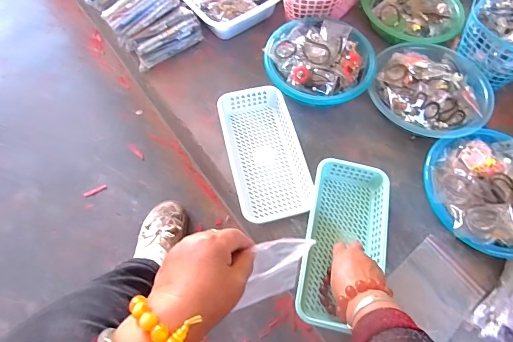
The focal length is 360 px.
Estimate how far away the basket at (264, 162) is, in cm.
68.7
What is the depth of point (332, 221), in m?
0.58
